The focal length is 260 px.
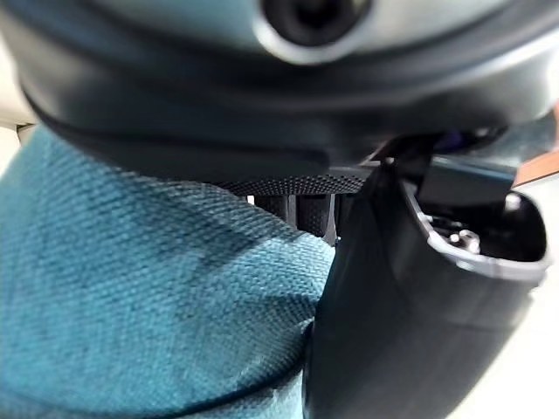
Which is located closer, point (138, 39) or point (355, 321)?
point (138, 39)

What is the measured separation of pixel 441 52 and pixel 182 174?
60mm

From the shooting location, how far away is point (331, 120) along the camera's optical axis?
0.172 ft

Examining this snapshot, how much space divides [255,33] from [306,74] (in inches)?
0.40

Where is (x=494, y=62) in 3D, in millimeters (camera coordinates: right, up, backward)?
(34, 26, -44)

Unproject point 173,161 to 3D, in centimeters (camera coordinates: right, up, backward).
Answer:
(-2.8, 1.4, -6.3)

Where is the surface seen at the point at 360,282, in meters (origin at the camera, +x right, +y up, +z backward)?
(0.017, -0.016, -0.067)

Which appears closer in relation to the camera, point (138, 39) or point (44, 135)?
point (138, 39)

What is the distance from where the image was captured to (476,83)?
0.152 ft

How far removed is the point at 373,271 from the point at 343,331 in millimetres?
21

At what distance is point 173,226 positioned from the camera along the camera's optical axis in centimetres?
7.4

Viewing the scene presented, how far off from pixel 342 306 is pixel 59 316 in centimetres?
7.5

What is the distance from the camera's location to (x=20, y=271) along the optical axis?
64mm

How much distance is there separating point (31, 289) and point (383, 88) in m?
0.092

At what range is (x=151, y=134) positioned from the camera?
0.057m

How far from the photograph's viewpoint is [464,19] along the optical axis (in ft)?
0.129

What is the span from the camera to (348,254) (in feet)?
0.232

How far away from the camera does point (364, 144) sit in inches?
2.27

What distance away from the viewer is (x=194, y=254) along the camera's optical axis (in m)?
0.075

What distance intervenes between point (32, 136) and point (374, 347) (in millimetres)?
105
